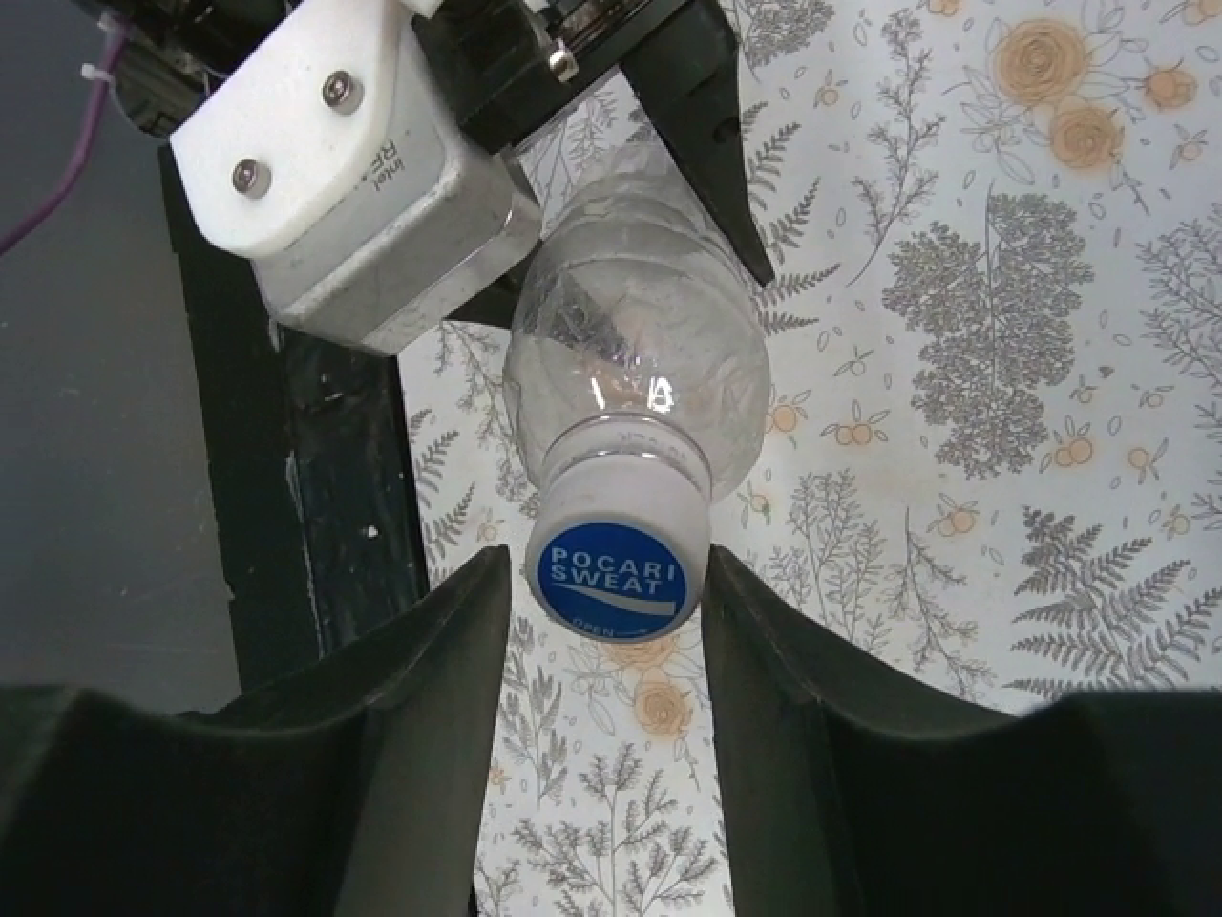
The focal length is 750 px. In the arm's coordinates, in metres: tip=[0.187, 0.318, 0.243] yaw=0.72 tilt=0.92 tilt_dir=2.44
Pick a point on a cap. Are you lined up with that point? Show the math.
Cap: at (617, 553)
Going straight down, the gripper lands at: (604, 563)
Error right in the image ~ 0.009 m
Error up in the image ~ 0.004 m
Image right, in the arm's axes = (cos(yaw), sin(yaw)) = (cos(0.72), sin(0.72)) = (0.752, 0.659)
Image up, in the arm's axes = (-sin(yaw), cos(yaw)) = (-0.659, 0.752)
Move = error right * image right + error up * image up = 0.009 * (0.752, 0.659) + 0.004 * (-0.659, 0.752) = (0.004, 0.009) m
New position = tip + move = (0.187, 0.318) + (0.004, 0.009) = (0.191, 0.327) m
Distance to move = sqrt(0.004**2 + 0.009**2) = 0.010 m
Lined up (within 0.02 m)? 0.010 < 0.02, so yes
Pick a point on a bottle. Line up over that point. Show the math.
Bottle: at (638, 377)
Going straight down, the gripper lands at: (604, 563)
Error right in the image ~ 0.008 m
Error up in the image ~ 0.036 m
Image right, in the arm's axes = (cos(yaw), sin(yaw)) = (cos(0.72), sin(0.72)) = (0.752, 0.659)
Image up, in the arm's axes = (-sin(yaw), cos(yaw)) = (-0.659, 0.752)
Move = error right * image right + error up * image up = 0.008 * (0.752, 0.659) + 0.036 * (-0.659, 0.752) = (-0.018, 0.032) m
New position = tip + move = (0.187, 0.318) + (-0.018, 0.032) = (0.169, 0.350) m
Distance to move = sqrt((-0.018)**2 + 0.032**2) = 0.037 m
Already lined up (within 0.02 m)? 0.037 >= 0.02, so no
